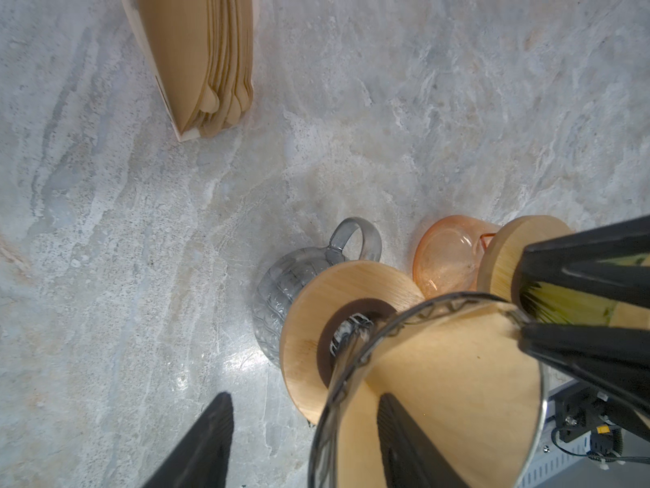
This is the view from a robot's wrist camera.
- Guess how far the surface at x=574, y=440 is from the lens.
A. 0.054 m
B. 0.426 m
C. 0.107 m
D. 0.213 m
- B
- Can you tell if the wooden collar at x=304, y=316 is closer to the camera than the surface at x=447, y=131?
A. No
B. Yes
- B
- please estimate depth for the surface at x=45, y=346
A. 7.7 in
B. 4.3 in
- A
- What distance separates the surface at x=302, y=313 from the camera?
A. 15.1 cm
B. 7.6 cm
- A
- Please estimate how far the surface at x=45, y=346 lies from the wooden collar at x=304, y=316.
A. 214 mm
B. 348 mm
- A
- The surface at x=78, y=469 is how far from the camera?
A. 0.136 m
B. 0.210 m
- B
